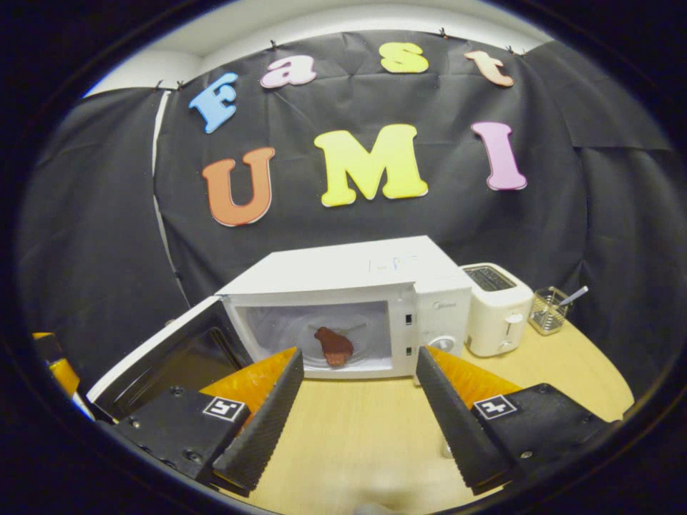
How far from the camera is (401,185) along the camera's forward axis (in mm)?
718

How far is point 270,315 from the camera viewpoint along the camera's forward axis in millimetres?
485

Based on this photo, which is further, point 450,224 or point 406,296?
point 450,224

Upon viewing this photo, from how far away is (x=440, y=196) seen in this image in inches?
27.36

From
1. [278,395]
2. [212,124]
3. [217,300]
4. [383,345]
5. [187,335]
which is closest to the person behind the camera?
[278,395]

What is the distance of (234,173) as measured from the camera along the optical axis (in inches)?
29.68

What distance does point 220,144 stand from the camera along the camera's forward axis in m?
0.724

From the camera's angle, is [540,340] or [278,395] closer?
[278,395]

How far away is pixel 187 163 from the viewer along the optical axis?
29.68 inches

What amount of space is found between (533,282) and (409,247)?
670 mm

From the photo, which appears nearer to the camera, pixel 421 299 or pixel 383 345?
pixel 421 299

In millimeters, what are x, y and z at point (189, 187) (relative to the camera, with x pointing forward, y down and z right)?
(780, -346, -665)

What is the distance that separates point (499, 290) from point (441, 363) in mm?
402

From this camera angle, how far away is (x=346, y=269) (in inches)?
16.55

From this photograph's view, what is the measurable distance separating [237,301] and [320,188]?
1.776 ft

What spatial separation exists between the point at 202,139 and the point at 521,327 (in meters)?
1.284

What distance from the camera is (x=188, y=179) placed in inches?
30.41

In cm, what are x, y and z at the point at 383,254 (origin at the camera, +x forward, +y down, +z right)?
(48.2, -0.6, 8.6)

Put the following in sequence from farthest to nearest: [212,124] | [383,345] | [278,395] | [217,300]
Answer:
[212,124] > [383,345] > [217,300] > [278,395]

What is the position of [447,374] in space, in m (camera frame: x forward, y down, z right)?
(0.097, 0.070, 0.054)

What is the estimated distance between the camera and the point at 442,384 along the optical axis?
0.088 metres

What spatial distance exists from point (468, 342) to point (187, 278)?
3.691ft

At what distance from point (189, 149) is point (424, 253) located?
3.411ft
